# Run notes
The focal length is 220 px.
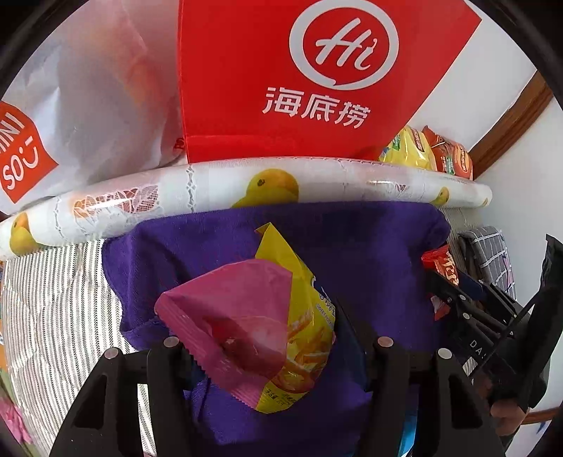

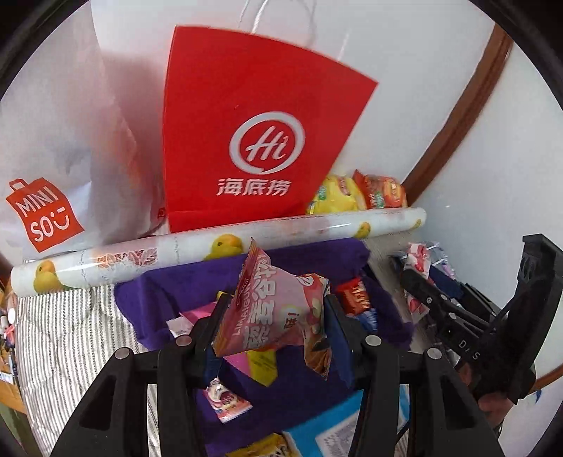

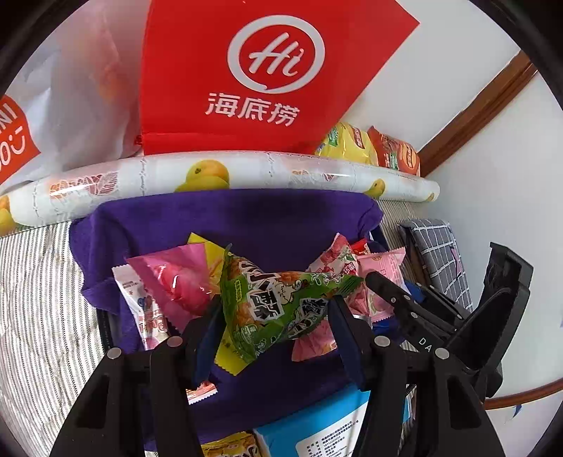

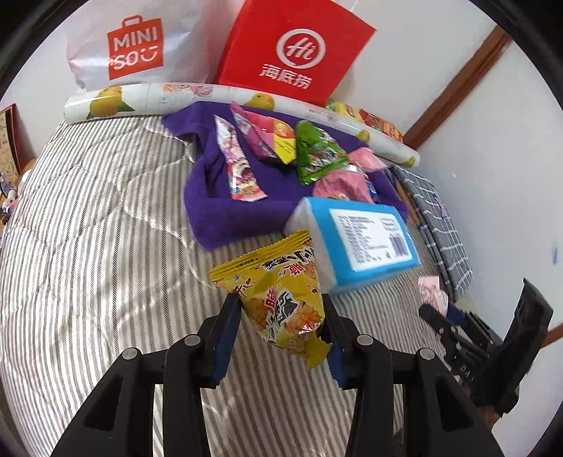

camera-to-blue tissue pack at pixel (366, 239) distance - 0.200 metres.
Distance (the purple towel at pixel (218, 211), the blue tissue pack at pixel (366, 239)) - 0.141 metres.
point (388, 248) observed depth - 0.211 metres.
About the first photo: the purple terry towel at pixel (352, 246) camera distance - 0.206 metres.
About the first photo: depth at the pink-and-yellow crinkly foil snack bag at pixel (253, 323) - 0.083 metres.
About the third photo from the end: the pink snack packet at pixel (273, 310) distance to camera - 0.095 metres.
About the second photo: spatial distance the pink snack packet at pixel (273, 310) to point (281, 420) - 0.166 metres.
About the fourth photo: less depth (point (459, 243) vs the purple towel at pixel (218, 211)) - The purple towel at pixel (218, 211).
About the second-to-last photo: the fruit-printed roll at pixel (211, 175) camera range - 0.180 metres.
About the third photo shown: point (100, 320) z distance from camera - 0.114 metres.
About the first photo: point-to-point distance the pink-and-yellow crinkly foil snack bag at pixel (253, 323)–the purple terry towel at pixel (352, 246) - 0.152 metres.
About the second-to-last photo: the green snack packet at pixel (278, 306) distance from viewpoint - 0.107 metres.
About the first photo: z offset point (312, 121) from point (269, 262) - 0.070 metres.
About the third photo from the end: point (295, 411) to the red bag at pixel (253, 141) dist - 0.293 metres.
